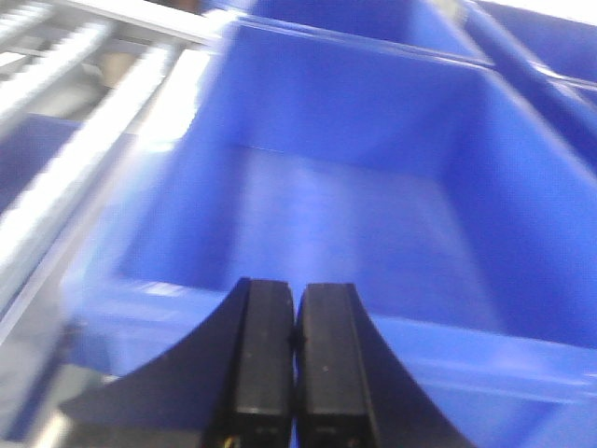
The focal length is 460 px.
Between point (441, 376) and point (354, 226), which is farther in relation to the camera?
point (354, 226)

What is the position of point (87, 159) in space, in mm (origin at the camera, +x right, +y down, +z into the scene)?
(-258, -56, 601)

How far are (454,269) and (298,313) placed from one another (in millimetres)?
453

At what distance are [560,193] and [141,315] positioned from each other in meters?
0.372

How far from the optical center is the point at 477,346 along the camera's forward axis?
217 millimetres

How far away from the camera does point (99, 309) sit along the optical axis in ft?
0.653

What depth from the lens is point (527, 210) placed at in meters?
0.450

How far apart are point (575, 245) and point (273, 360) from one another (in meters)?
0.374

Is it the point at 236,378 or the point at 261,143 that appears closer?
the point at 236,378

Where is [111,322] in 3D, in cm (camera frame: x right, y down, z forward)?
(-7.6, 5.2, 20.2)

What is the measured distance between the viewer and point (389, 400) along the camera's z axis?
0.248 feet

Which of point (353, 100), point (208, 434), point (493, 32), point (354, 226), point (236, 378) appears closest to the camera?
point (208, 434)

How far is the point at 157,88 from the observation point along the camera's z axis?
82.9 cm

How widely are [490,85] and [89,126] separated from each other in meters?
0.532

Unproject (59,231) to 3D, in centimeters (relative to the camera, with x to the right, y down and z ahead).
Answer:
(-24.7, 3.1, 50.5)

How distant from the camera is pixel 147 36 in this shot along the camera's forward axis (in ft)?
3.318

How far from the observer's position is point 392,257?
519mm

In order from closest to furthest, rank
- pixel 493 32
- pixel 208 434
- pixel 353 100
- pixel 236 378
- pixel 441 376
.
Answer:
pixel 208 434 → pixel 236 378 → pixel 441 376 → pixel 353 100 → pixel 493 32

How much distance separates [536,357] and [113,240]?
212 mm

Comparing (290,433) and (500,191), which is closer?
(290,433)

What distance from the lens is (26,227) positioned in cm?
48.7

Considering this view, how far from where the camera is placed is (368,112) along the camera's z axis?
0.624 meters

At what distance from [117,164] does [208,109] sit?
0.823 ft
